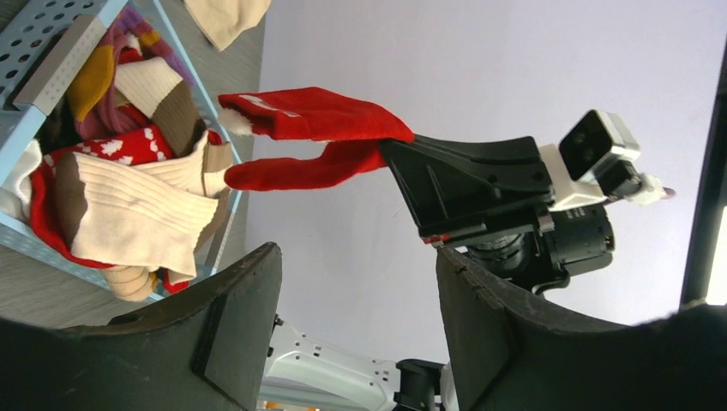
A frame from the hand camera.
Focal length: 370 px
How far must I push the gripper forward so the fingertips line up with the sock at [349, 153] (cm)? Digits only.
10.4
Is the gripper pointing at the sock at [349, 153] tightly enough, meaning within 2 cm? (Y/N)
N
